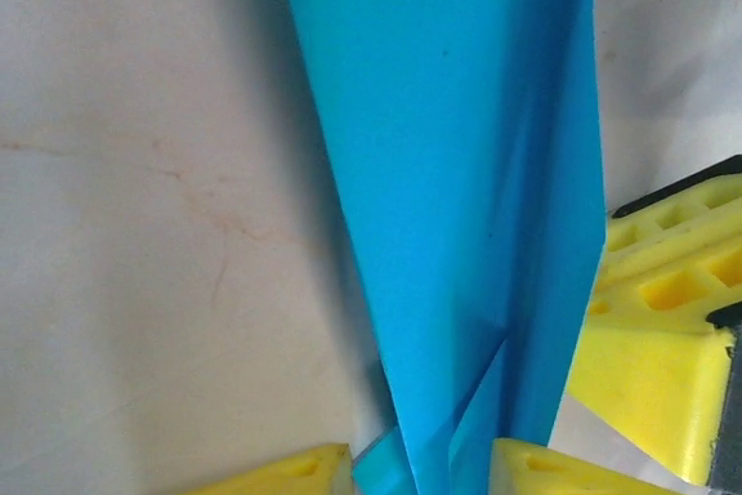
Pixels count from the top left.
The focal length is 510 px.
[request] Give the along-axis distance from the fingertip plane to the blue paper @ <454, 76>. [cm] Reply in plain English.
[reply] That'd be 3.0 centimeters.
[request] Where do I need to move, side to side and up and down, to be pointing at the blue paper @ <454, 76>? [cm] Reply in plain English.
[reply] Slide 0.6 centimeters right and 6.5 centimeters up.
